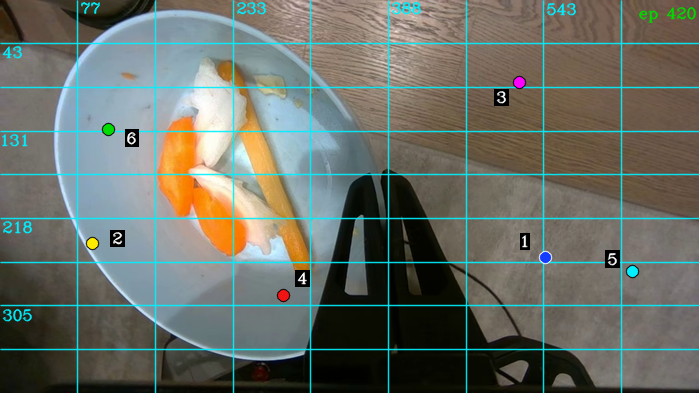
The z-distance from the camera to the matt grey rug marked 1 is 78.7 cm.
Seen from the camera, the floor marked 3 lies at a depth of 69.6 cm.
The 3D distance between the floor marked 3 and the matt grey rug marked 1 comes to 38.7 cm.
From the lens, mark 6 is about 13.1 cm away.
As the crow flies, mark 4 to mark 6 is 9.3 cm.
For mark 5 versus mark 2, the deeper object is mark 5.
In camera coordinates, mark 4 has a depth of 15.0 cm.
